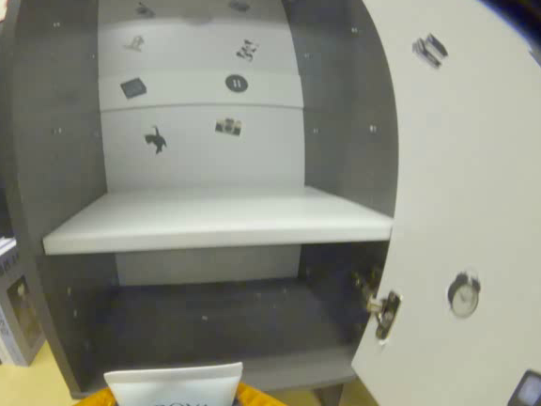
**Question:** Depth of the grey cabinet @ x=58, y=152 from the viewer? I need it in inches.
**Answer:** 10.2 inches.

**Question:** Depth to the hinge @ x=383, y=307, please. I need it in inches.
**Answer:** 11.2 inches.

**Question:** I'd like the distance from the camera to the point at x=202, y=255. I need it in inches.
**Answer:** 20.0 inches.

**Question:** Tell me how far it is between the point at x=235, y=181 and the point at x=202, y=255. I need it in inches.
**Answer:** 6.1 inches.

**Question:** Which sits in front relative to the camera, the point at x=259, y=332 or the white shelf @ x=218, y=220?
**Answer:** The white shelf @ x=218, y=220.

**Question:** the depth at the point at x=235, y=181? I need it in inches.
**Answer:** 20.2 inches.

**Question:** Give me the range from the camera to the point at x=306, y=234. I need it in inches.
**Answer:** 10.2 inches.

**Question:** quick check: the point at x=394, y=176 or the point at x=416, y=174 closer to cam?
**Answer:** The point at x=416, y=174.

